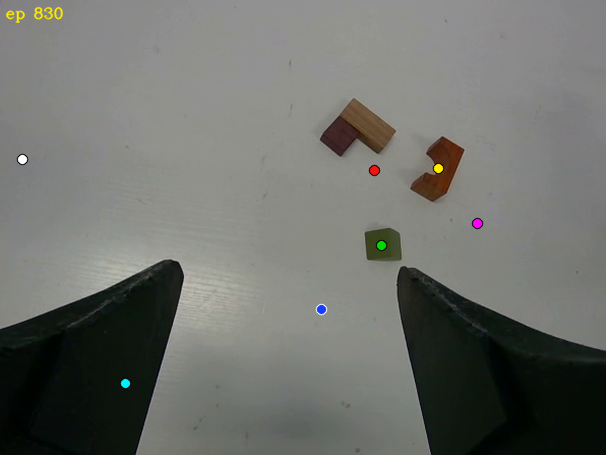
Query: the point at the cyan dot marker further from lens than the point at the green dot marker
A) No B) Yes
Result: A
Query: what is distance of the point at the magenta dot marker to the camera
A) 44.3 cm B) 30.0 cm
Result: A
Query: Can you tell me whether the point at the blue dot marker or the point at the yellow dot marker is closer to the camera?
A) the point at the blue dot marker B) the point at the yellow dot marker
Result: A
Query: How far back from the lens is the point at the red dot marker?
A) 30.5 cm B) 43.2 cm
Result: B
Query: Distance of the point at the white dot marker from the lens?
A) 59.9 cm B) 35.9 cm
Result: B
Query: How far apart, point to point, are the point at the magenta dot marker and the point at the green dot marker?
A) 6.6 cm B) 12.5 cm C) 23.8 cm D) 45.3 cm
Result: B
